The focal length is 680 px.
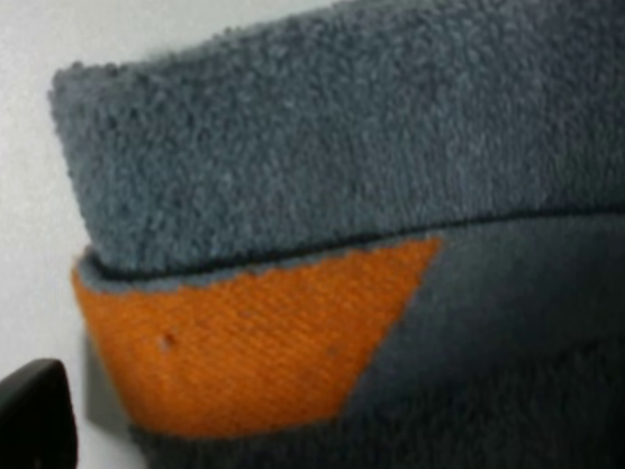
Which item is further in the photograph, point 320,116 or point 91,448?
point 91,448

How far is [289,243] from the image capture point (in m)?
0.095

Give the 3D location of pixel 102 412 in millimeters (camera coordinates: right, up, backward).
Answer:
(-41, -35, -137)

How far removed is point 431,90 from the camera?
9.0 centimetres

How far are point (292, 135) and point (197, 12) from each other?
43 mm

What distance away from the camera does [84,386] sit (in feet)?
0.446

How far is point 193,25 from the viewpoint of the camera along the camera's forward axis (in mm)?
121

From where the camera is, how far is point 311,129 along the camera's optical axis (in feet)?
0.298

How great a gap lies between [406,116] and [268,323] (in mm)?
34

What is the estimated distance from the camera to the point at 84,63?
0.122m

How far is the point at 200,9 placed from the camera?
12.1 centimetres

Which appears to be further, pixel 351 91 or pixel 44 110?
pixel 44 110

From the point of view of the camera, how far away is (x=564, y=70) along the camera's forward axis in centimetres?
9.2

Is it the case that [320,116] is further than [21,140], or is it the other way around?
[21,140]

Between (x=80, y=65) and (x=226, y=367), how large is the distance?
0.197 ft

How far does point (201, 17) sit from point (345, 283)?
0.057m

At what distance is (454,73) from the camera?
0.294 ft

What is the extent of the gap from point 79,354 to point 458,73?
9.0 cm

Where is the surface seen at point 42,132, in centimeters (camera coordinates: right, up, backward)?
(-4.9, 1.9, -12.5)

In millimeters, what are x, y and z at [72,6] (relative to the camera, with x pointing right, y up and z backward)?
(-42, 40, -120)
